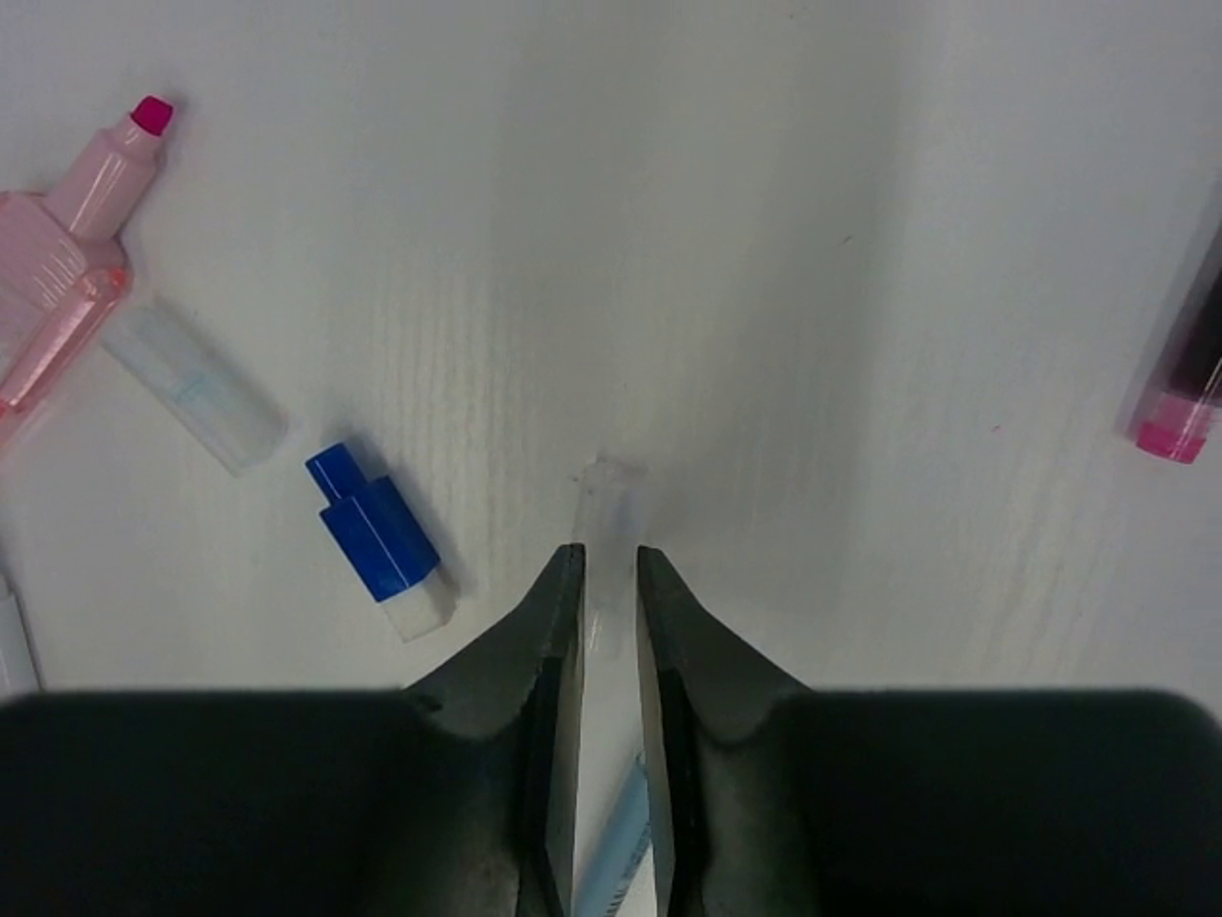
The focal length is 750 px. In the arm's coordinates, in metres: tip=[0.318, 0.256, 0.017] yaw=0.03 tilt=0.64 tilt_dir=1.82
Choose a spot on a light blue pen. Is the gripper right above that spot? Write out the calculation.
Light blue pen: pixel (617, 853)
Where the gripper would land: (616, 550)
Offset right in the image ≈ 0.000 m
Offset up in the image ≈ -0.073 m
Image right, in the arm's axes = (cos(yaw), sin(yaw)) = (cos(0.03), sin(0.03)) = (1.000, 0.030)
Image up, in the arm's axes = (-sin(yaw), cos(yaw)) = (-0.030, 1.000)
Move = offset right * image right + offset up * image up = 0.000 * (1.000, 0.030) + (-0.073) * (-0.030, 1.000) = (0.002, -0.073) m
Target = tip + move = (0.318, 0.256) + (0.002, -0.073) = (0.320, 0.183) m
Length of the move = sqrt(0.002^2 + (-0.073)^2) = 0.073 m
Lined up (within 0.02 m)? 0.073 >= 0.02, so no
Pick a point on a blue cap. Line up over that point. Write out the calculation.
Blue cap: pixel (377, 537)
Where the gripper would land: (616, 550)
Offset right in the image ≈ -0.048 m
Offset up in the image ≈ 0.004 m
Image right, in the arm's axes = (cos(yaw), sin(yaw)) = (cos(0.03), sin(0.03)) = (1.000, 0.030)
Image up, in the arm's axes = (-sin(yaw), cos(yaw)) = (-0.030, 1.000)
Move = offset right * image right + offset up * image up = -0.048 * (1.000, 0.030) + 0.004 * (-0.030, 1.000) = (-0.048, 0.003) m
Target = tip + move = (0.318, 0.256) + (-0.048, 0.003) = (0.270, 0.259) m
Length of the move = sqrt((-0.048)^2 + 0.003^2) = 0.048 m
Lined up already (within 0.02 m)? 0.048 >= 0.02, so no
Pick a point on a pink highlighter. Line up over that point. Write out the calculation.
Pink highlighter: pixel (67, 277)
Where the gripper would land: (616, 550)
Offset right in the image ≈ -0.106 m
Offset up in the image ≈ 0.056 m
Image right, in the arm's axes = (cos(yaw), sin(yaw)) = (cos(0.03), sin(0.03)) = (1.000, 0.030)
Image up, in the arm's axes = (-sin(yaw), cos(yaw)) = (-0.030, 1.000)
Move = offset right * image right + offset up * image up = -0.106 * (1.000, 0.030) + 0.056 * (-0.030, 1.000) = (-0.108, 0.053) m
Target = tip + move = (0.318, 0.256) + (-0.108, 0.053) = (0.210, 0.309) m
Length of the move = sqrt((-0.108)^2 + 0.053^2) = 0.120 m
Lined up already (within 0.02 m)? 0.120 >= 0.02, so no
